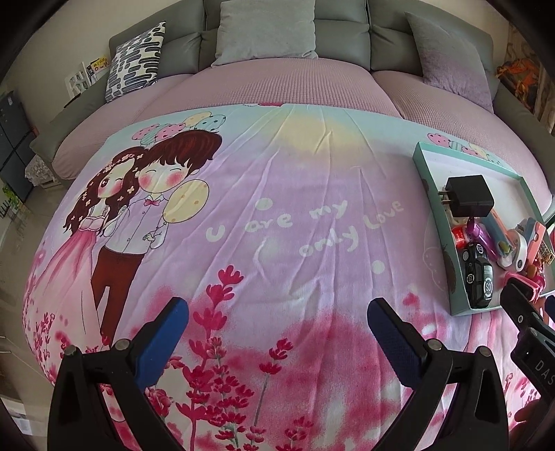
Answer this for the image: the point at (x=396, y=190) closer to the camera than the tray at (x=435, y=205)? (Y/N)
N
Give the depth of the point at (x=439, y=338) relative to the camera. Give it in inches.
About 5.4 inches.
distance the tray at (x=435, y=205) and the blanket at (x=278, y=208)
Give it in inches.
Best guess: 7.2 inches.
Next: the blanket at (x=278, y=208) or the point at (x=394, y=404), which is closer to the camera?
The point at (x=394, y=404) is closest.
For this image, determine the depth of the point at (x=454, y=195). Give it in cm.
Its depth is about 15.9 centimeters.
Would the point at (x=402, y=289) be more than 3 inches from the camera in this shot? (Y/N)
Y
